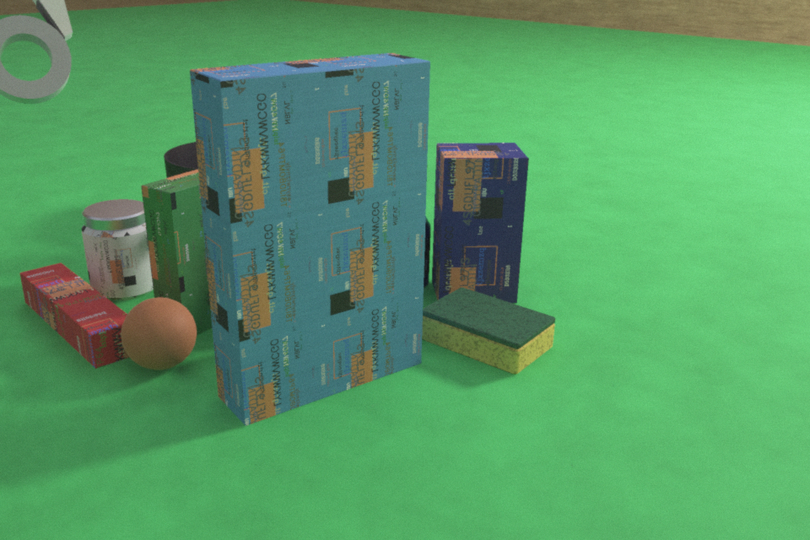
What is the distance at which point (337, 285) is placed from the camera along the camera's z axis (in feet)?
2.161

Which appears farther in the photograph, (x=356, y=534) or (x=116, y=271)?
(x=116, y=271)

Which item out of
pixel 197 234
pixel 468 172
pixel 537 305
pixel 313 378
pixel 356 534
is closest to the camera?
pixel 356 534

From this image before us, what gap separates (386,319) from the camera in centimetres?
70.5

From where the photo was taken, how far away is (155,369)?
71.5cm

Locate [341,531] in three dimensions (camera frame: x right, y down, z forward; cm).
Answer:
(-4.4, 18.0, 53.8)

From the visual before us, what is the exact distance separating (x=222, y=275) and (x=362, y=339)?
0.471ft

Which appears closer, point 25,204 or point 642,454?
point 642,454

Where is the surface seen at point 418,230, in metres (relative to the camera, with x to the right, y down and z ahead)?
(0.012, -0.035, 0.692)

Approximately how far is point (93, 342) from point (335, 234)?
26.1 centimetres

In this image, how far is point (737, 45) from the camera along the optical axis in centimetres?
308.0

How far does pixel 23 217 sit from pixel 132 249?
0.366 m

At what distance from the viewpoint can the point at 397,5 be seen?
4285 mm

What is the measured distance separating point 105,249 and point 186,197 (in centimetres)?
15.7

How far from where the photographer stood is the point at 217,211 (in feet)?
1.957

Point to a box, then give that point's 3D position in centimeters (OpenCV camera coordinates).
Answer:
(312, 224), at (-7.3, -3.7, 62.4)

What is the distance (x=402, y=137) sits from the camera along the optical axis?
25.53 inches

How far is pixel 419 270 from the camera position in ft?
2.327
